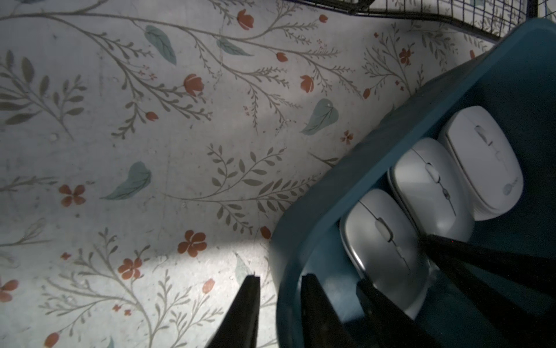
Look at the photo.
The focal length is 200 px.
> Give the straight-line distance between the mouse at (425, 180) and the tool tip. Use meters.
0.126 meters
> Give the straight-line distance between the white mice at (472, 135) and the tool tip. Use meters.
0.182 meters
